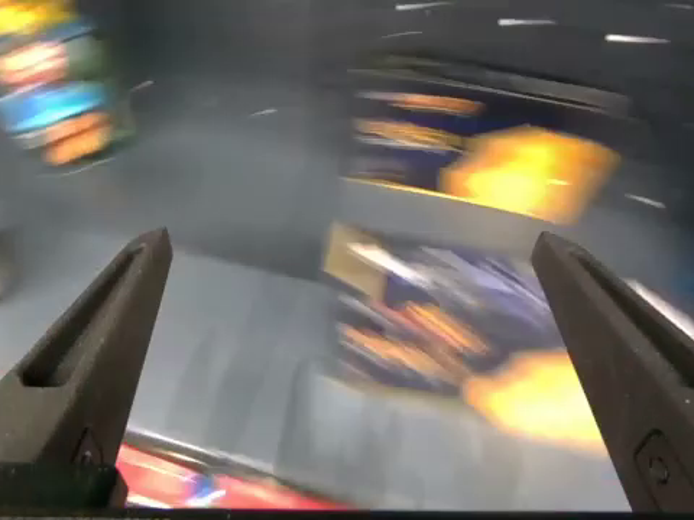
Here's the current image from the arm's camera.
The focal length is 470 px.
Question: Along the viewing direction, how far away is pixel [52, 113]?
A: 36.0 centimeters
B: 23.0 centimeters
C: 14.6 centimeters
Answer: A: 36.0 centimeters

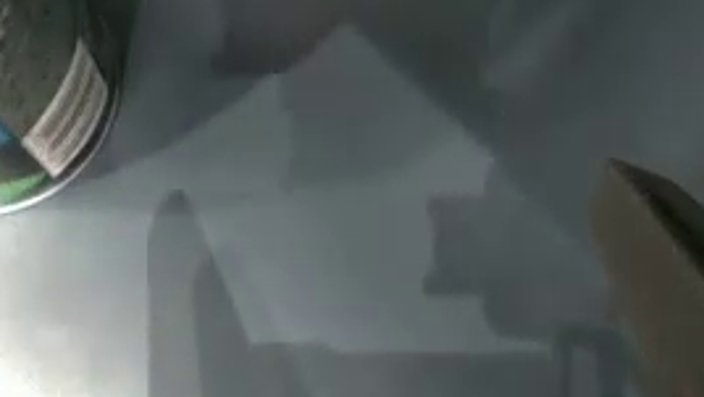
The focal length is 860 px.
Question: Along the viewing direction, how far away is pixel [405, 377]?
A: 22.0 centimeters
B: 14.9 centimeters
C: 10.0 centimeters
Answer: A: 22.0 centimeters

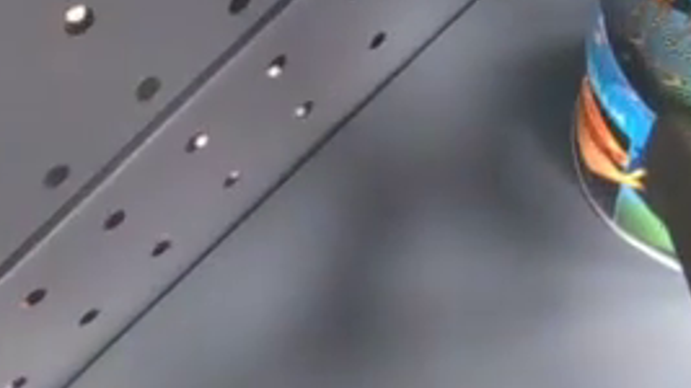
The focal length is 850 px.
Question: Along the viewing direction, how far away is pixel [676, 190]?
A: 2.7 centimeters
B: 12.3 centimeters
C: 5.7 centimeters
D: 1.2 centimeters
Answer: B: 12.3 centimeters

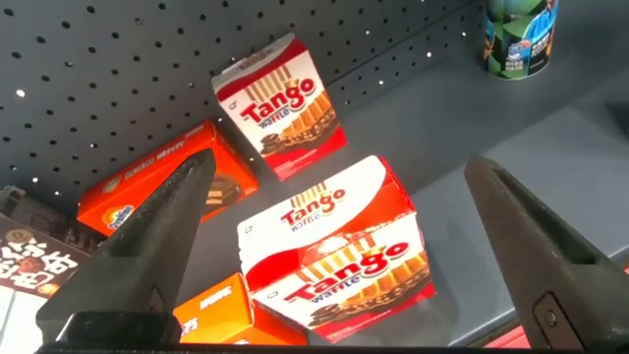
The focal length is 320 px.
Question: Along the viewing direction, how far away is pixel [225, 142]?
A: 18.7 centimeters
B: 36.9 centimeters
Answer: B: 36.9 centimeters

